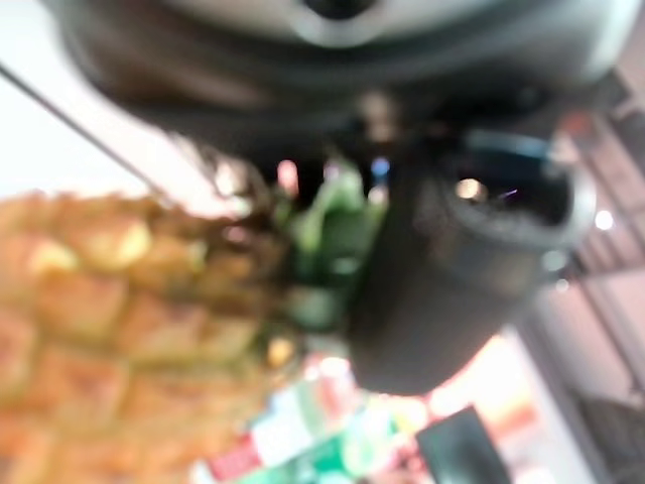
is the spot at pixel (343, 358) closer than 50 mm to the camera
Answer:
nope
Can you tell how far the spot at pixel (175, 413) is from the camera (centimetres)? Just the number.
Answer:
7.8
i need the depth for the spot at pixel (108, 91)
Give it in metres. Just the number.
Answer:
0.055
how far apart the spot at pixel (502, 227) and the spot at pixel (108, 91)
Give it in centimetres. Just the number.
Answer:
7.1
